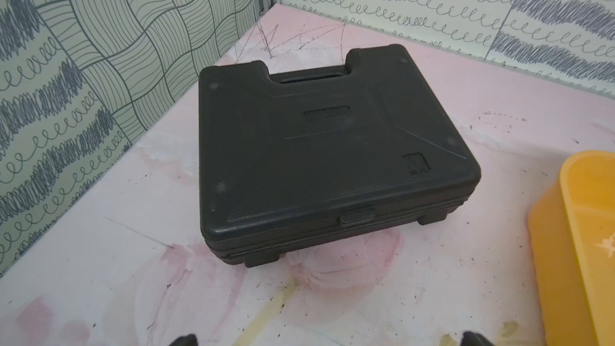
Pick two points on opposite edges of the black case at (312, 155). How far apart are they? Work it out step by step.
Actual span ≈ 22.0 cm
Opposite edges: (200, 170), (460, 137)
Apparent span = √((460 - 200)² + (170 - 137)²) = 262 px
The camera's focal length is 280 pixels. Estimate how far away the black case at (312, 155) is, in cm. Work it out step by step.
Depth = focal length · actual span / apparent span = 280 · 22.0 / 262 = 23.5 cm
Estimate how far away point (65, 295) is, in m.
0.23
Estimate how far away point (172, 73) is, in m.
0.39
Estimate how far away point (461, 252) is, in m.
0.26
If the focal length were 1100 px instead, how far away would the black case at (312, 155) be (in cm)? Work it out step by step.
Depth = focal length · actual span / apparent span = 1100 · 22.0 / 262 = 92.4 cm
